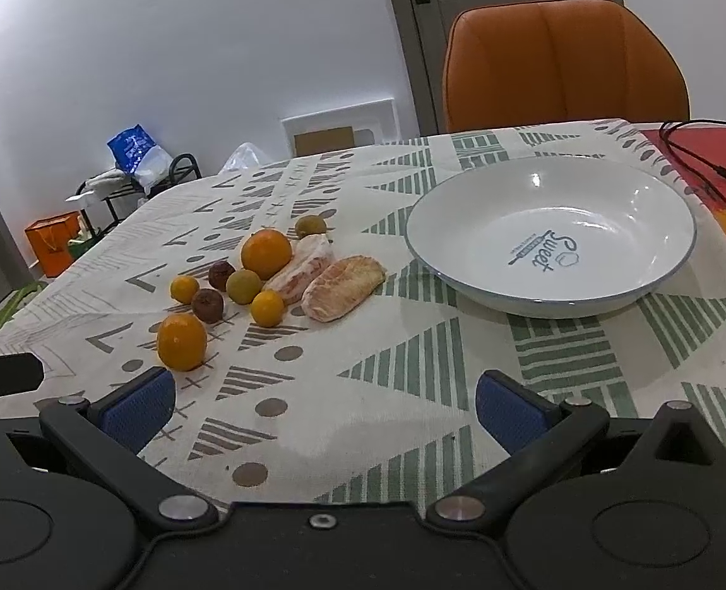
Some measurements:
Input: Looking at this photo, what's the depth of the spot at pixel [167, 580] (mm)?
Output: The distance between the lens and the spot at pixel [167, 580] is 43 millimeters.
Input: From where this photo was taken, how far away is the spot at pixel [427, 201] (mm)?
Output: From the viewpoint of this photo, the spot at pixel [427, 201] is 360 millimeters away.
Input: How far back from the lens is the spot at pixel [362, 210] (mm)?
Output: Relative to the camera, the spot at pixel [362, 210] sits at a depth of 439 millimeters.
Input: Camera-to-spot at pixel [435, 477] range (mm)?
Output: From the look of it, the spot at pixel [435, 477] is 204 millimeters from the camera.
